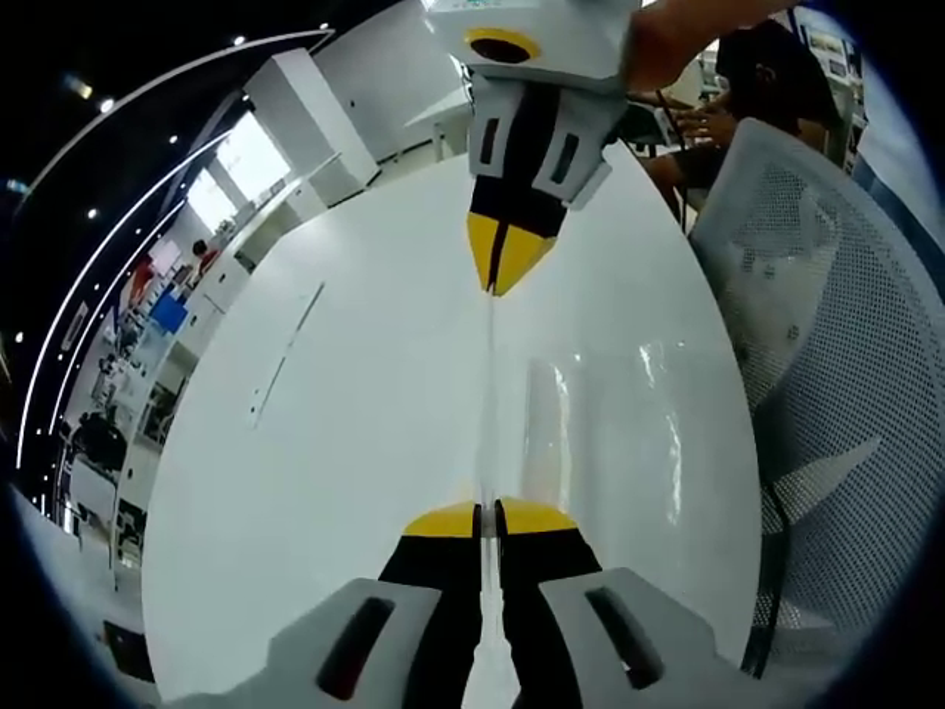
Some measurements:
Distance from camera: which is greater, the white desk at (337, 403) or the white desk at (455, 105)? Of the white desk at (337, 403) and the white desk at (455, 105), the one farther from the camera is the white desk at (455, 105).
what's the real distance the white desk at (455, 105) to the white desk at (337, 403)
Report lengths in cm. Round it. The Euclidean distance from the white desk at (455, 105) to the white desk at (337, 403) measures 206 centimeters.
